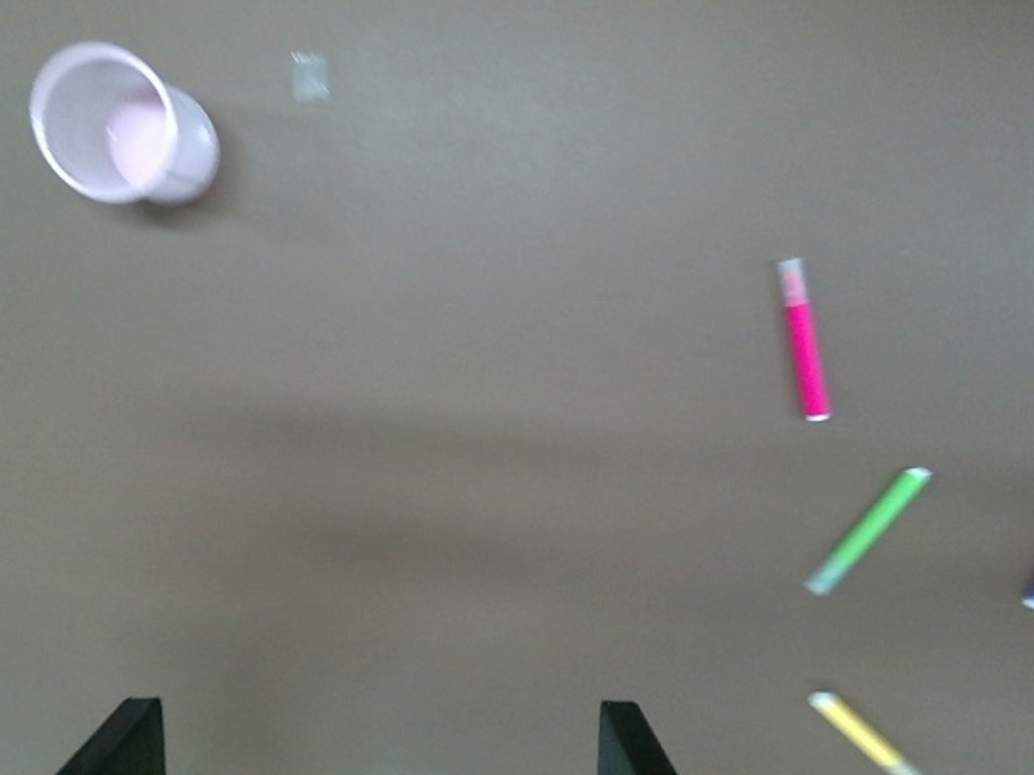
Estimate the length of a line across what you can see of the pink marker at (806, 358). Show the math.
Real size ≈ 13.1 cm
Opposite edges: (787, 259), (818, 419)
Apparent size = √((818 − 787)² + (419 − 259)²) = 163 px
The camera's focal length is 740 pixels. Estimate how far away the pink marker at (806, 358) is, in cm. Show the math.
Distance = focal length × real size / apparent size = 740 × 13.1 / 163 = 59.5 cm
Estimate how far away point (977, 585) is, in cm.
63.0
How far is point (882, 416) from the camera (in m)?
0.596
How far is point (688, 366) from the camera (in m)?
0.590
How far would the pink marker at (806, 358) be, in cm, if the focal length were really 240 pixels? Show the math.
Distance = focal length × real size / apparent size = 240 × 13.1 / 163 = 19.3 cm
